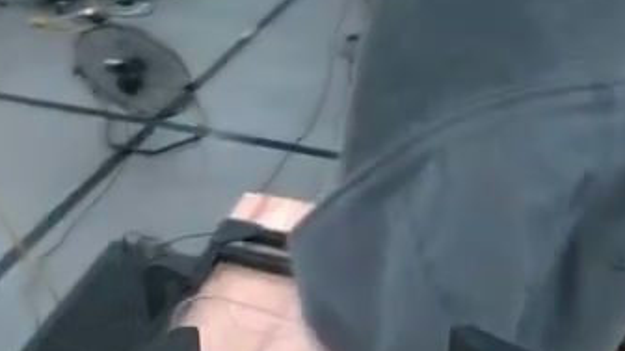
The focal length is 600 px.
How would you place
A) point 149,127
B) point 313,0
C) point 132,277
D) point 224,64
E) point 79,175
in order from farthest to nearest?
point 313,0 → point 224,64 → point 149,127 → point 79,175 → point 132,277

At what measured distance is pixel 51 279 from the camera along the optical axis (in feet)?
6.96

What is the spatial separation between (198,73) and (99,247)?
64.07 inches

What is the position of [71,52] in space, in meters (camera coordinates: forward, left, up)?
(3.976, 1.602, 0.812)

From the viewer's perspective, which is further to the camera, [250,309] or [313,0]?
[313,0]

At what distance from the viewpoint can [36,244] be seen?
229.2cm

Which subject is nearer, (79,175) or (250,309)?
(250,309)

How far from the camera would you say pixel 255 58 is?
3876mm

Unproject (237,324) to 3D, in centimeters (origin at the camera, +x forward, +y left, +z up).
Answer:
(76.8, 9.9, -19.4)

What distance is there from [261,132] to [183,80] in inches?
18.07

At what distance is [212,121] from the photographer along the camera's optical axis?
3.17 m

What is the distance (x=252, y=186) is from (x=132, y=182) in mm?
543

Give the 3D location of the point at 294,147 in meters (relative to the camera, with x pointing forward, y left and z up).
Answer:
(2.966, 0.092, 0.130)

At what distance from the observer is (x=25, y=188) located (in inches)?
103.82

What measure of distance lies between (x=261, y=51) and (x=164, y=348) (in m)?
3.97

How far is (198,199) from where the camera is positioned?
8.535 feet

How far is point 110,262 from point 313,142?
1.82 m

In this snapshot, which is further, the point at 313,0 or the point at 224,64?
the point at 313,0

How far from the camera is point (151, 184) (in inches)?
105.57

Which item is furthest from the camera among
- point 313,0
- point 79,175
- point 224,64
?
point 313,0

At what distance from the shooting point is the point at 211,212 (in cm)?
252.2

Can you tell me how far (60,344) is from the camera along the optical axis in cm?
107.1

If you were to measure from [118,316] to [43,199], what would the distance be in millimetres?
1652
